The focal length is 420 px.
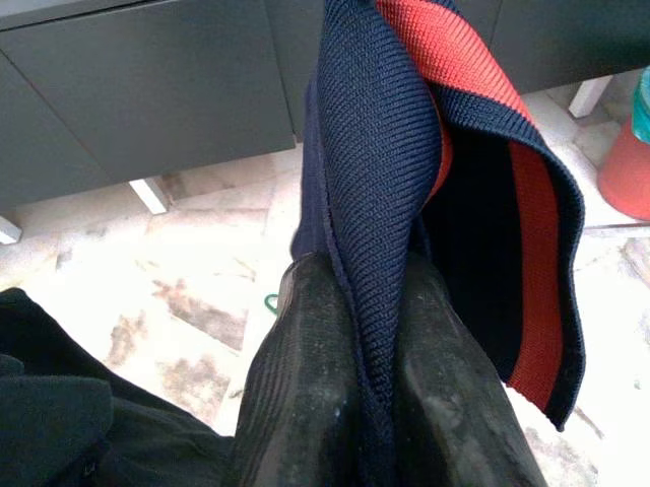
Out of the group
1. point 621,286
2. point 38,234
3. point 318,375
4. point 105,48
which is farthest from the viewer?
point 38,234

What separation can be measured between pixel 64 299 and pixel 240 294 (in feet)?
1.288

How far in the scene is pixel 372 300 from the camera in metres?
0.063

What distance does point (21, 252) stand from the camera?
0.951m

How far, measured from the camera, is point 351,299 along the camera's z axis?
6.5 cm

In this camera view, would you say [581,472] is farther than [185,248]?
No

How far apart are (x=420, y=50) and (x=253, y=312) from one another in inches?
31.79

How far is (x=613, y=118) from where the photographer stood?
39.17 inches

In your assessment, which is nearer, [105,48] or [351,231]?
[351,231]

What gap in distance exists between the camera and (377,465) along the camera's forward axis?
0.201ft

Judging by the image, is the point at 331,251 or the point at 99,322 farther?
the point at 99,322

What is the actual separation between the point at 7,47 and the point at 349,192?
0.686 m

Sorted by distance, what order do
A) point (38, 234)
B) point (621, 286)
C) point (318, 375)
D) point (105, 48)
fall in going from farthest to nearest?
point (38, 234) > point (621, 286) > point (105, 48) > point (318, 375)

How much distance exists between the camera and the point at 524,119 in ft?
0.227

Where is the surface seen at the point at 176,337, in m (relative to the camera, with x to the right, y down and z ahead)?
(-0.313, 0.190, 0.828)

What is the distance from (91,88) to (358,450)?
70.8cm

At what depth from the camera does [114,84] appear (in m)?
0.608

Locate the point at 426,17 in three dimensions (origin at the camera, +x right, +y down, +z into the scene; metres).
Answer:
(0.017, -0.041, 0.073)

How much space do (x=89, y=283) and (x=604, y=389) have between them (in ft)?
3.414

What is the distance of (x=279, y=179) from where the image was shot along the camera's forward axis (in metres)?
1.001

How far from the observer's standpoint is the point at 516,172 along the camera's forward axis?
7.7 centimetres

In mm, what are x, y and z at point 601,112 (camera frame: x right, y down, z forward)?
(668, -326, 1006)

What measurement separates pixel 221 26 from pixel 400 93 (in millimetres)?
587
